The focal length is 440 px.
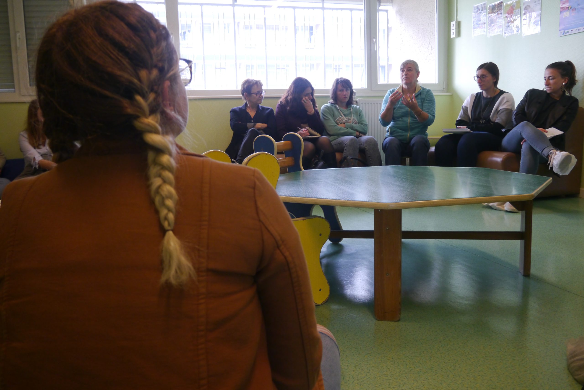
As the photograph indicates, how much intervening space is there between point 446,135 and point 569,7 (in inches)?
61.3

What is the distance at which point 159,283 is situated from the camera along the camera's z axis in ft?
1.67

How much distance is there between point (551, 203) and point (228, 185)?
4188 millimetres

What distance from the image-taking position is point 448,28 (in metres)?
5.79

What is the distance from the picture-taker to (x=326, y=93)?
5414 mm

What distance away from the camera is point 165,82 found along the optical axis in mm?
571

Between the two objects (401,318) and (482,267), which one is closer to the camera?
(401,318)

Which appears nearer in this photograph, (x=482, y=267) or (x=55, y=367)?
(x=55, y=367)

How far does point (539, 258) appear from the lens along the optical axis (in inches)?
95.3

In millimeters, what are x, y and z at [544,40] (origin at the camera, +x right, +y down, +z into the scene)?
(2534, -1553, 4410)

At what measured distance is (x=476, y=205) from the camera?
4.05 m

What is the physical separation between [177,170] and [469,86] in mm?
5681

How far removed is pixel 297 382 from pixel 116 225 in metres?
0.34

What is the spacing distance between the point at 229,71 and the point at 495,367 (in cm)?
449

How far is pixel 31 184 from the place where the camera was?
57 centimetres

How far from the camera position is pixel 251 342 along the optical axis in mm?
576

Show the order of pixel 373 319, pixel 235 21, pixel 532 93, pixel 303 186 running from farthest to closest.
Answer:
pixel 235 21 → pixel 532 93 → pixel 303 186 → pixel 373 319

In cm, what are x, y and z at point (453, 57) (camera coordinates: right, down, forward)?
(212, -180, 577)

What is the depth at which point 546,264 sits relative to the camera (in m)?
2.32

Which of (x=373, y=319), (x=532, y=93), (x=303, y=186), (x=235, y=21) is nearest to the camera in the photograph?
(x=373, y=319)

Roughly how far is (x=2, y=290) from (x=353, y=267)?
1980 millimetres

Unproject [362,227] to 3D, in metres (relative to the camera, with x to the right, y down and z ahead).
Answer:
(0.51, 0.23, 3.17)

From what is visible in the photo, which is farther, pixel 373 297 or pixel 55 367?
pixel 373 297
